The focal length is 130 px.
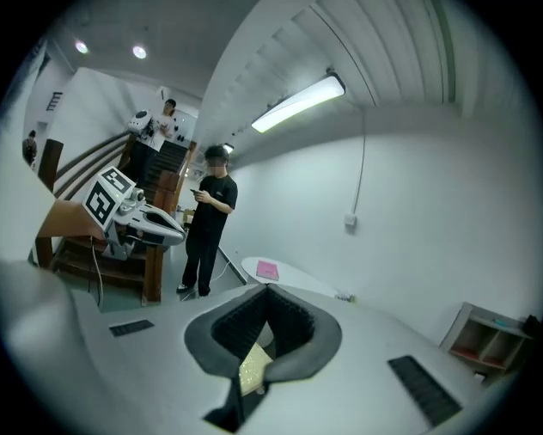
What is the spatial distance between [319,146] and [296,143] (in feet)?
1.367

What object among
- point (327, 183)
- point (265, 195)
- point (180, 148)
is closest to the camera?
point (327, 183)

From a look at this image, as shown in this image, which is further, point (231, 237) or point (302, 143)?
point (231, 237)

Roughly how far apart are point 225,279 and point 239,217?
112.7 centimetres

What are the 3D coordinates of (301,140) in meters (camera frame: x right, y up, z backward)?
(0.412, 1.077, -1.638)

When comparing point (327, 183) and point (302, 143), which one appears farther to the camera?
point (302, 143)

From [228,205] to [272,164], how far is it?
114.9 centimetres

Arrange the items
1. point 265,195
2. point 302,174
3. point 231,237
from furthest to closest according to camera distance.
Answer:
point 231,237
point 265,195
point 302,174

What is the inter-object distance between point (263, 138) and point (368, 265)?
249.6 cm

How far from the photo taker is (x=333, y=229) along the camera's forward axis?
1070mm

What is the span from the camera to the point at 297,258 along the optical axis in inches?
50.02

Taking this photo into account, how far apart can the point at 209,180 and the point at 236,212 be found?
4.268ft

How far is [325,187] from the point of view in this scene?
1.226m

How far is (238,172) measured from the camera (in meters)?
3.005

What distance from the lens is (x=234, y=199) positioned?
1.287 m

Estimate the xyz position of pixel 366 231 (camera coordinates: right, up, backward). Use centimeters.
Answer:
(73.0, -10.8, -86.4)

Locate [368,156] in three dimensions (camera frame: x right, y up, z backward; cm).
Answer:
(86.6, 54.7, -94.4)

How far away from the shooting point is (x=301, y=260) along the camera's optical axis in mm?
1238

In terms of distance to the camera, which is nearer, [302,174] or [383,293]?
[383,293]

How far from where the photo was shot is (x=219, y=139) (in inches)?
97.74

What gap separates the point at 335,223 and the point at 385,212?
41.6 cm

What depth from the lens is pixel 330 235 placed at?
108.0 cm

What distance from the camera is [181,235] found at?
0.238 metres
